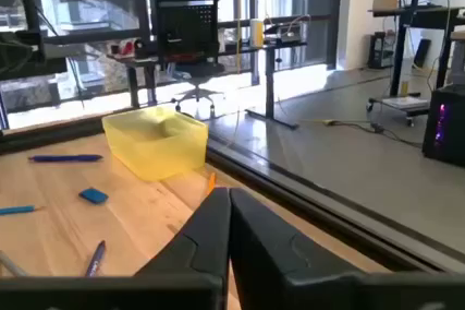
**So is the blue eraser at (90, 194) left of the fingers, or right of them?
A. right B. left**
B

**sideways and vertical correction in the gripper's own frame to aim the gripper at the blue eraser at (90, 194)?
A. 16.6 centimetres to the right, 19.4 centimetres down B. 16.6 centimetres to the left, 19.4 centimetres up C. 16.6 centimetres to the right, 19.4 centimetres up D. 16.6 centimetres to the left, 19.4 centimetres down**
D

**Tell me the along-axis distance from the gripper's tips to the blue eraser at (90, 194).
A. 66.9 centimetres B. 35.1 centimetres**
B

